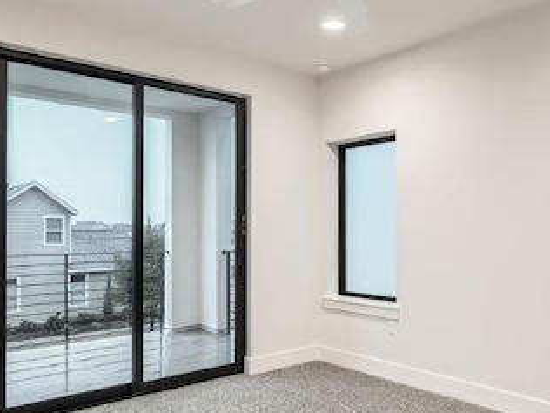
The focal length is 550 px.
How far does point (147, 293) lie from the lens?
4223mm

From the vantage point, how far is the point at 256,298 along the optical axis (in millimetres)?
4666

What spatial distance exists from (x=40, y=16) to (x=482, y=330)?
3.50 meters

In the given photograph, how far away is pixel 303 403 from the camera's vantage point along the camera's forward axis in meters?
3.76

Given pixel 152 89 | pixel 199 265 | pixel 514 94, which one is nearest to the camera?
pixel 514 94

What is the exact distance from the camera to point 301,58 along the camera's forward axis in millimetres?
4589

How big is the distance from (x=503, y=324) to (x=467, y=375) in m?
0.49

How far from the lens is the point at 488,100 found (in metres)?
3.66

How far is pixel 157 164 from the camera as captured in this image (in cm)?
468

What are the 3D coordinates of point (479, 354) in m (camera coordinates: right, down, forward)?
(1.42, 1.03, 3.62)

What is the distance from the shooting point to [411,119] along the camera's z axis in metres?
4.22

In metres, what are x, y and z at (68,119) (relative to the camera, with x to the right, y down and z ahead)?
(-1.39, -0.59, 4.08)

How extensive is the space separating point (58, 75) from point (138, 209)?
40.3 inches

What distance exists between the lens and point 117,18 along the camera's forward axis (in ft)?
12.9

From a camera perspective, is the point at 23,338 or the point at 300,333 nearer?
the point at 23,338

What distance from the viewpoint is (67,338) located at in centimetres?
415

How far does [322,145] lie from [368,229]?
2.95 feet

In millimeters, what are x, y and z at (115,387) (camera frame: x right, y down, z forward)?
(-1098, 1286, 4045)

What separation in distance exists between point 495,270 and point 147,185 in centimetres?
262

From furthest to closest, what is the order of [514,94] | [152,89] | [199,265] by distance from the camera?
[199,265], [152,89], [514,94]

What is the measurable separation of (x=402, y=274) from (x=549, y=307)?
123 centimetres

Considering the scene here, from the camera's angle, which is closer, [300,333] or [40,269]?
[40,269]

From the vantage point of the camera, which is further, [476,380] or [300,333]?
[300,333]
